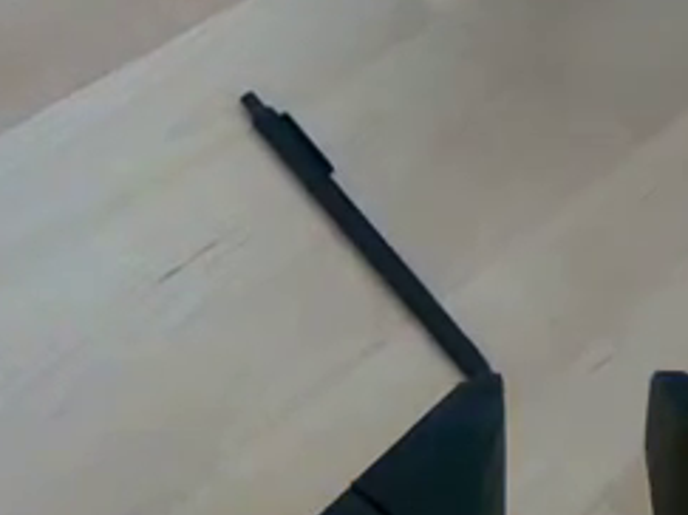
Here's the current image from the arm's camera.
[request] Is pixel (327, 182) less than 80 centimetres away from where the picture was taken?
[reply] yes
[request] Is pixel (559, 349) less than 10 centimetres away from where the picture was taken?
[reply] no
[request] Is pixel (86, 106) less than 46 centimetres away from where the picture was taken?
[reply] yes
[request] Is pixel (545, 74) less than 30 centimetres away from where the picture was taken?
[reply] no
